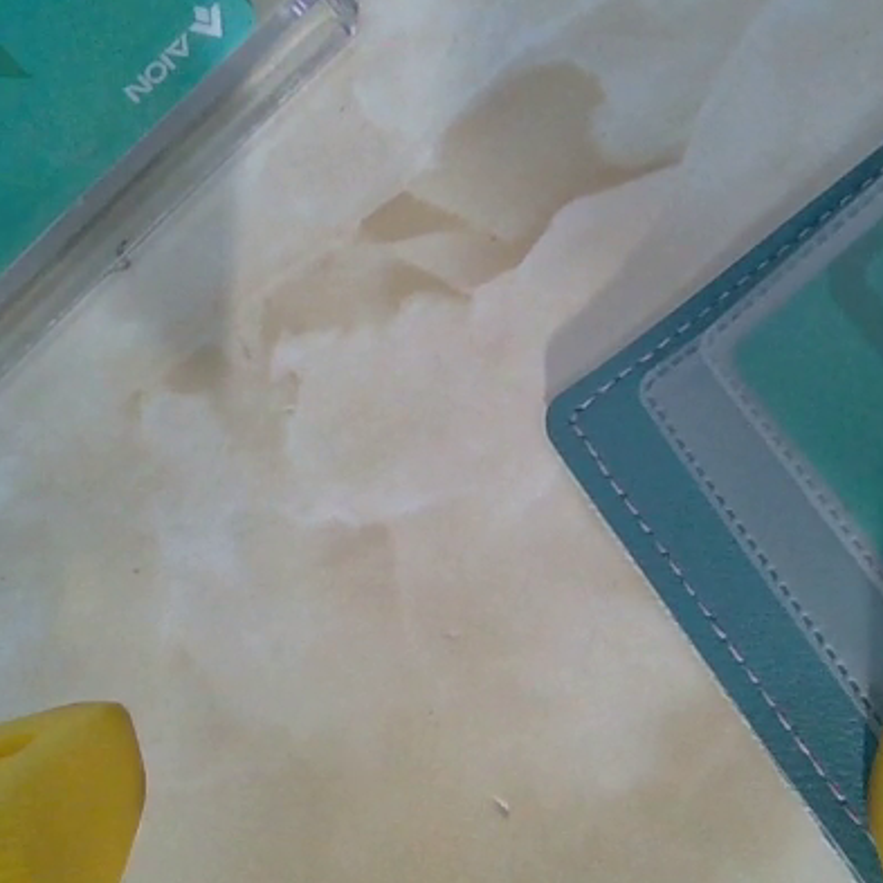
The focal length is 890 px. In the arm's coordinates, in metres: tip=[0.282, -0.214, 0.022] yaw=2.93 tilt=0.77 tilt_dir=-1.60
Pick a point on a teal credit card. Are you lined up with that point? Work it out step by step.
Teal credit card: pixel (34, 55)
Where the gripper would land if it went straight down: (527, 748)
Error right in the picture ≈ -0.064 m
Error up in the picture ≈ 0.090 m
Picture right, in the arm's axes = (cos(yaw), sin(yaw)) = (cos(2.93), sin(2.93)) = (-0.978, 0.210)
Picture up, in the arm's axes = (-sin(yaw), cos(yaw)) = (-0.210, -0.978)
Move = error right × picture right + error up × picture up = -0.064 × (-0.978, 0.210) + 0.090 × (-0.210, -0.978) = (0.044, -0.101) m
New position = tip + move = (0.282, -0.214) + (0.044, -0.101) = (0.326, -0.315) m
Length of the move = √(0.044² + (-0.101)²) = 0.110 m
Lined up (within 0.02 m)? 0.110 ≥ 0.02, so no
